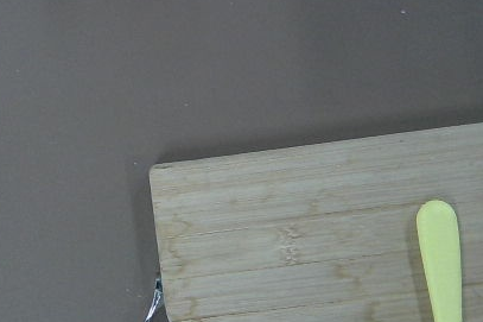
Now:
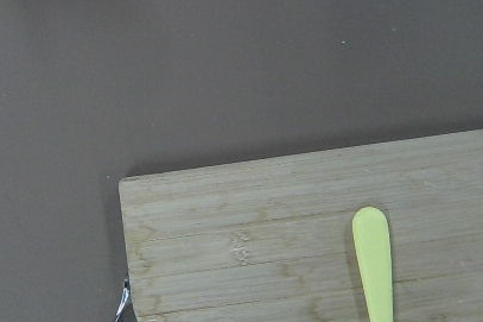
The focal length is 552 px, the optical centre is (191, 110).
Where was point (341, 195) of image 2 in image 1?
[403, 186]
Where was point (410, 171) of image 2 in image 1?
[481, 159]
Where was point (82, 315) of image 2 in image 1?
[107, 319]
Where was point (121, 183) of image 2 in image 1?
[152, 171]
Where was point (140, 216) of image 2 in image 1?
[174, 209]
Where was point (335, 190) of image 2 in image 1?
[396, 180]
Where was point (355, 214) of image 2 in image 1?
[419, 208]
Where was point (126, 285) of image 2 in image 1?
[158, 286]
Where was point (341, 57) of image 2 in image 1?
[401, 29]
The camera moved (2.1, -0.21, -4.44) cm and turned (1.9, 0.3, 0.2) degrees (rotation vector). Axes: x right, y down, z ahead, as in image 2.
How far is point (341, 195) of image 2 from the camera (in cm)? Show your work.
In image 1: (403, 186)
Lens distortion: small
Without the rotation = (403, 186) rotated by (-1.9, -0.3, -0.2) degrees = (401, 204)
Shift in x = 401 - 341 = 60 px
Pixels from centre = 401 - 191 = 210 px
Depth = (focal length · move right - pixels from centre · move ahead) / shift = (552 · 2.1 - 210 · (-4.44)) / 60 = (1159.2 - (-932.4)) / 60 = 2091.6 / 60 = 34.9 cm
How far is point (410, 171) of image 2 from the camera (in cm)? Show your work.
In image 1: (481, 159)
Lens distortion: small
Without the rotation = (481, 159) rotated by (-1.9, -0.3, -0.2) degrees = (479, 176)
Shift in x = 479 - 410 = 69 px
Pixels from centre = 479 - 191 = 288 px
Depth = (focal length · move right - pixels from centre · move ahead) / shift = (552 · 2.1 - 288 · (-4.44)) / 69 = (1159.2 - (-1278.72)) / 69 = 2437.92 / 69 = 35.3 cm
